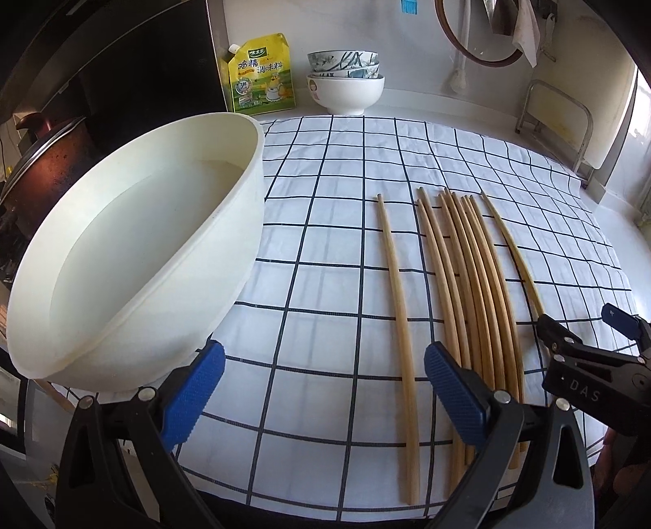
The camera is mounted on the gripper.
Checking: how far is the surface at (512,393) from the surface at (419,251)? In inches, please.

5.0 inches.

the surface at (419,251) further from lens than the surface at (512,393)
True or false?

True.

For this image, determine the depth of the surface at (328,253). In inches, please.

7.4 inches.

Checking: how far is the surface at (276,256) from my camera right now? In inches, please.

7.4 inches.

Give me the range from the camera to the surface at (330,237). In inches, please.

7.8 inches.

Distance of the surface at (177,220) from camera < 10 inches? True or false?

True.

At what distance from the camera does the surface at (442,278) appear? In inches, please.

6.5 inches.

